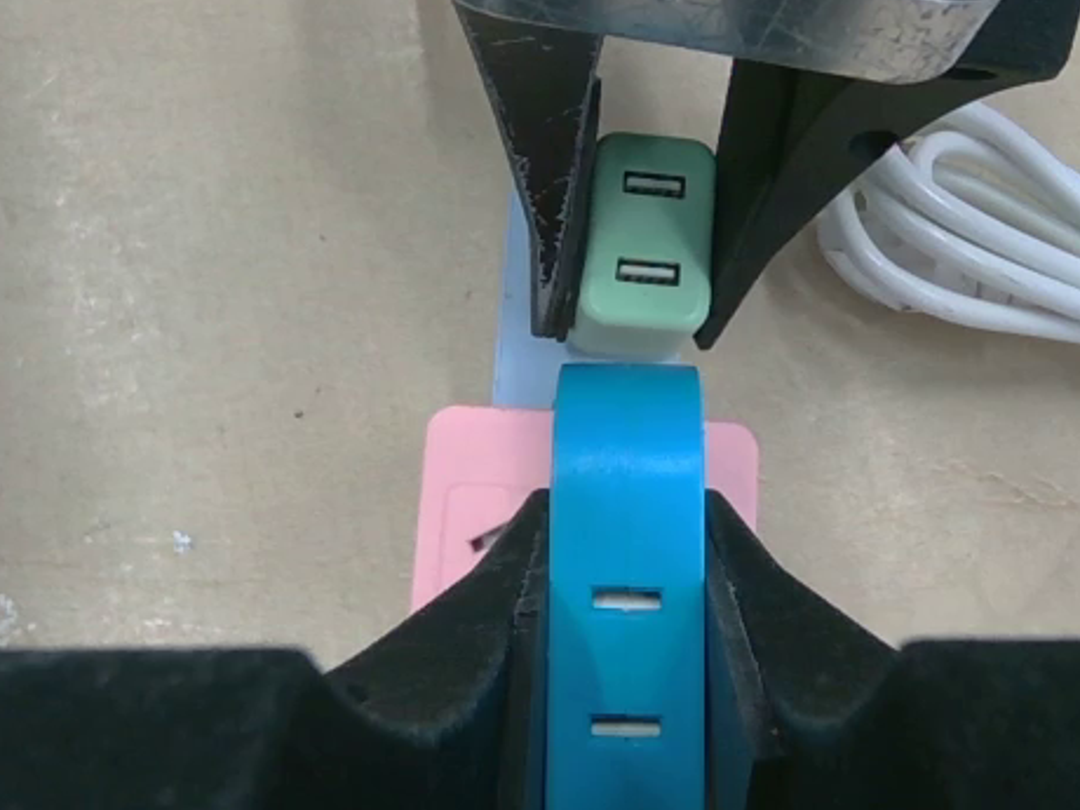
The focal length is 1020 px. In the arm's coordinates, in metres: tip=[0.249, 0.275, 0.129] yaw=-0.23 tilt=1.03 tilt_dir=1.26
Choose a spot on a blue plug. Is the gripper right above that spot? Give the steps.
Blue plug: pixel (625, 646)
Spot straight below the gripper: (630, 499)
Gap right in the image ~ -0.005 m
Gap up in the image ~ -0.017 m
Image right, in the arm's axes = (cos(yaw), sin(yaw)) = (cos(-0.23), sin(-0.23)) = (0.974, -0.228)
Image up, in the arm's axes = (-sin(yaw), cos(yaw)) = (0.228, 0.974)
Move = gap right * image right + gap up * image up = -0.005 * (0.974, -0.228) + (-0.017) * (0.228, 0.974) = (-0.009, -0.015) m
Goal = tip + move = (0.249, 0.275) + (-0.009, -0.015) = (0.240, 0.260) m
Distance to move = sqrt((-0.009)**2 + (-0.015)**2) = 0.017 m
Lined up (within 0.02 m)? 0.017 < 0.02, so yes
